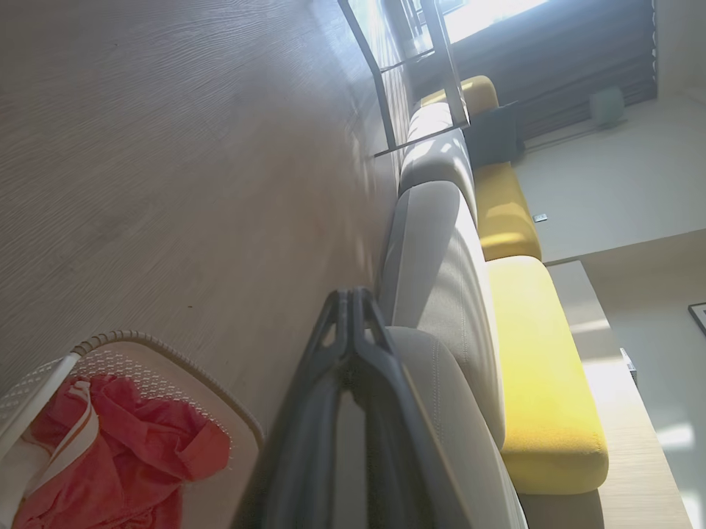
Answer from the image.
- Of the spot at (77, 300) and the spot at (661, 379), is the latter farther from the camera?
= yes
- What's the distance between the spot at (661, 379) and the spot at (77, 300)? Report lengths in m. Just the number.
= 2.4
- Am I right that the spot at (606, 261) is closer to the camera than the spot at (312, 48), or not?
= no
- Estimate, in the real 3D scene, the distance from the spot at (606, 261) to the spot at (369, 134). Report lengths in m. Just the number.
= 1.7
- What's the depth of the spot at (369, 134) in this frame? Report lengths in m. Just the number.
= 1.7
- What's the camera's distance to the spot at (598, 325)? Report lengths in m. Just the number.
= 1.9
- Camera-to-spot at (621, 131) range? Report lengths in m. Just the number.
= 3.0
- Between the spot at (598, 325) and the spot at (621, 131), what's the distance? Report lengths in m. Just the number.
= 2.2
